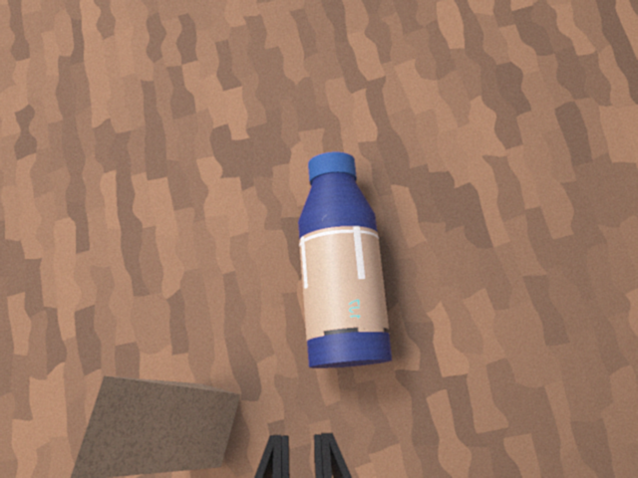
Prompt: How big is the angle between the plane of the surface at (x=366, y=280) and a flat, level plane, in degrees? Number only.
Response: 40

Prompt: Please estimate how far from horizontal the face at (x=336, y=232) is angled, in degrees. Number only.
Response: 4

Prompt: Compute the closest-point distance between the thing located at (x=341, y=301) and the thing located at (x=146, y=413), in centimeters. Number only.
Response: 5.3

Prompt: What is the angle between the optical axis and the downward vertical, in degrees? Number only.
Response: 18

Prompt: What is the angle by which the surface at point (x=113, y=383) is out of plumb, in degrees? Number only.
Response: 13

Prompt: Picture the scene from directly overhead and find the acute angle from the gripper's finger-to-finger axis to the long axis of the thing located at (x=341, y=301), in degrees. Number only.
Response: 87

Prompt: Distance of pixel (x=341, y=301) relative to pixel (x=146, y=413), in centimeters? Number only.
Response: 11.4

